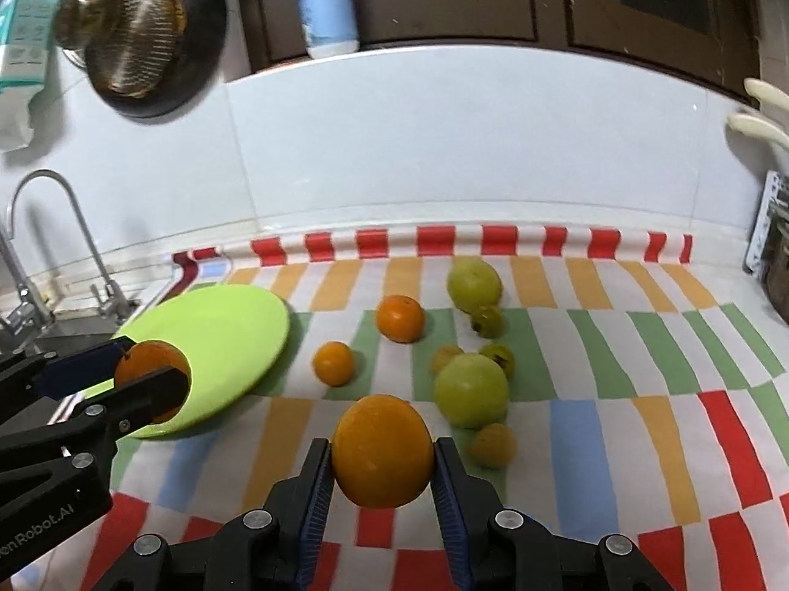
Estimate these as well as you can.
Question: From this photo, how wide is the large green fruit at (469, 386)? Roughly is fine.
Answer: 48 millimetres

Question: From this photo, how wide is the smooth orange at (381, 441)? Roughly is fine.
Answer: 31 millimetres

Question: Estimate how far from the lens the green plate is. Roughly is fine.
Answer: 357 millimetres

